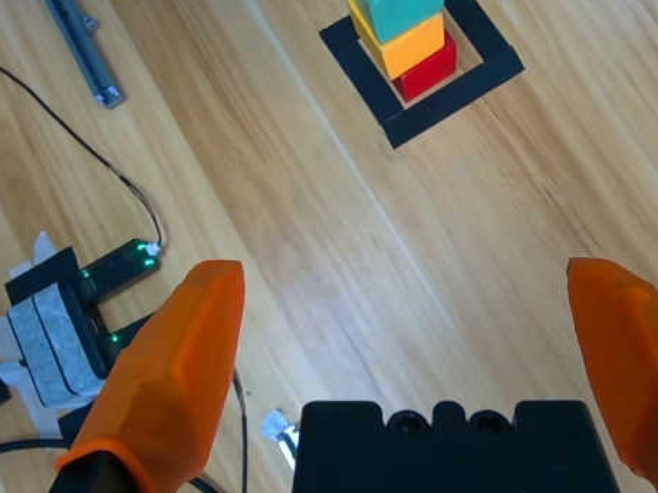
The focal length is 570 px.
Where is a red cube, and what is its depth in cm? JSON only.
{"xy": [437, 66], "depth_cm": 35.5}
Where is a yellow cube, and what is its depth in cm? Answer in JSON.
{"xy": [400, 55], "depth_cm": 32.4}
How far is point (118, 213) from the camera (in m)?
0.393
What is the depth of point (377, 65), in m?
0.386
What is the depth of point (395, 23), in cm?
29.1
